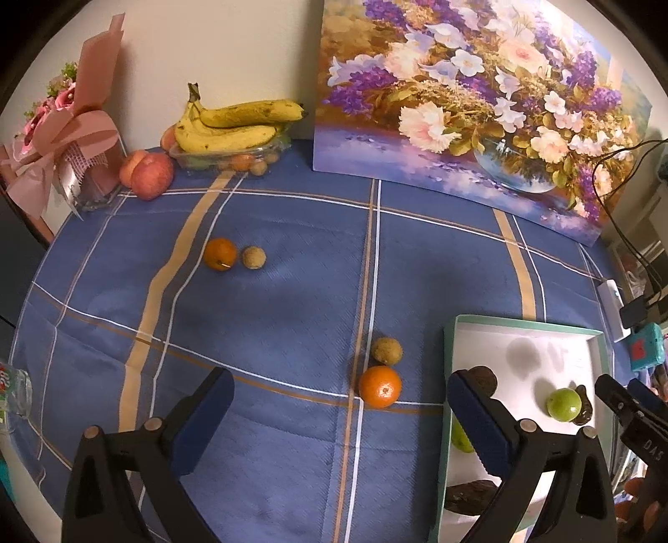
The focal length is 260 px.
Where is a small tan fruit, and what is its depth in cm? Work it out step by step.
Position in the image: (387, 351)
Endpoints: (371, 347), (403, 355)
Apparent size = √((403 − 371)² + (355 − 347)²) = 33 px
Physical size ≈ 2.9 cm
Depth = focal length × physical size ÷ apparent size = 260 × 2.9 ÷ 33 = 22.8 cm
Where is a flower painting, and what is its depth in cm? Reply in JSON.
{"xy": [459, 105], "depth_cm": 23.8}
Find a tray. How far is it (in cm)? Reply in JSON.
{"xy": [526, 324], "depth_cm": 22.6}
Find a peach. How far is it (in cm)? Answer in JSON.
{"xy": [148, 176], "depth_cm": 27.6}
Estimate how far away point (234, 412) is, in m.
0.195
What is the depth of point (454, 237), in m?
0.300
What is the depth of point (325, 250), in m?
0.276
